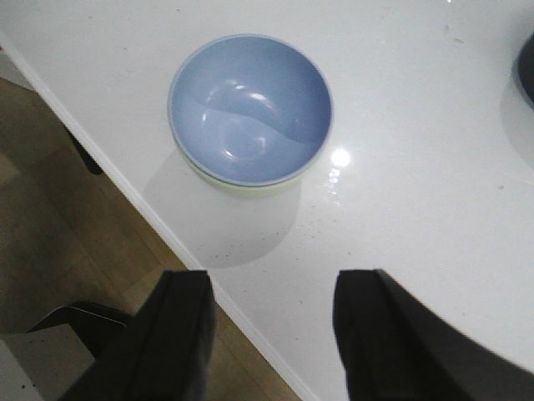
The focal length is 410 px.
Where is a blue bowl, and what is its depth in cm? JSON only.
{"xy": [251, 106], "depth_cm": 38.7}
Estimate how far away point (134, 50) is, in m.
0.443
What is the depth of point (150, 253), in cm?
114.6
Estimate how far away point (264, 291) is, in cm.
34.2
